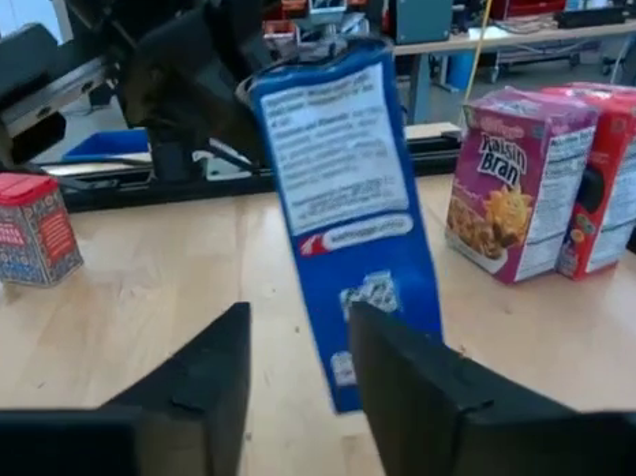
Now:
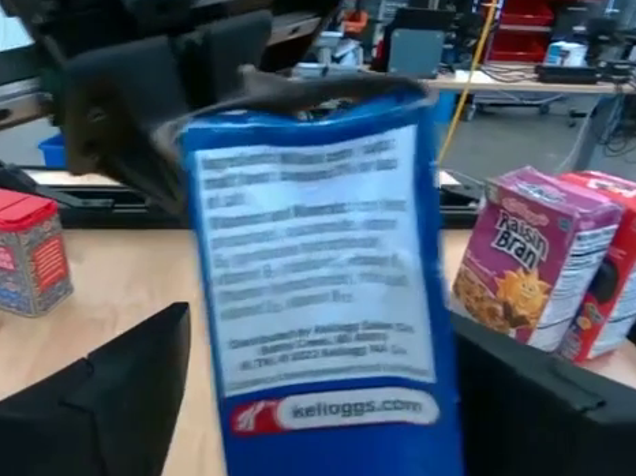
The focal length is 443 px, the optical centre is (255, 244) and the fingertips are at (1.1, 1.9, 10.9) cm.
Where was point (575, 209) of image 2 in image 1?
[547, 115]
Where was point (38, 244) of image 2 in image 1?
[43, 217]
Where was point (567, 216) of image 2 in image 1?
[539, 122]
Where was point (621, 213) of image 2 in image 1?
[597, 115]
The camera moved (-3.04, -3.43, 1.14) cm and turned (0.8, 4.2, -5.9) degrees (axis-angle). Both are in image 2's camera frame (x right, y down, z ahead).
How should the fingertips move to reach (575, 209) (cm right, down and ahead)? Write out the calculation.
Match in image 1: (547, 115)
Lens distortion: small
With the camera's turn undone = (547, 115) rotated by (-0.8, -4.2, 5.9) degrees = (512, 155)
Parallax in x = 512 − 575 = -63 px
Pixels from centre = 512 − 255 = 257 px
Depth = (focal length × move right − pixels from centre × move ahead) ÷ parallax = (443 × (-3.04) − 257 × 1.14) ÷ (-63) = (-1346.72 − 292.98) ÷ (-63) = -1639.7 ÷ (-63) = 26.0 cm
Right of the camera ≈ 19.0 cm
Down from the camera ≈ -2.1 cm
Offset = (right, down, depth) − fingertips = (19.0, -2.1, 26.0) − (1.1, 1.9, 10.9) = (17.9, -4.0, 15.1) cm
Is that point where the fingertips would close? no
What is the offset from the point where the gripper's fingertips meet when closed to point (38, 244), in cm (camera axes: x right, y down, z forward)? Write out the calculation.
Match in image 1: (43, 217)
Lens distortion: small
With the camera's turn undone = (43, 217) rotated by (-0.8, -4.2, 5.9) degrees = (6, 198)
Parallax in y = 198 − 244 = -46 px
Pixels from centre = 198 − 244 = -46 px
Depth = (focal length × move down − pixels from centre × move ahead) ÷ parallax = (443 × (-3.43) − (-46) × 1.14) ÷ (-46) = (-1519.49 − (-52.44)) ÷ (-46) = -1467.05 ÷ (-46) = 31.9 cm
Right of the camera = (x − centre x) × depth ÷ focal length = (38 − 255) × 31.9 ÷ 443 = -15.6 cm
Down from the camera = (y − centre y) × depth ÷ focal length = (244 − 244) × 31.9 ÷ 443 = 0.0 cm
Offset = (right, down, depth) − fingertips = (-15.6, 0.0, 31.9) − (1.1, 1.9, 10.9) = (-16.7, -1.9, 21.0) cm
Is that point where the fingertips would close? no
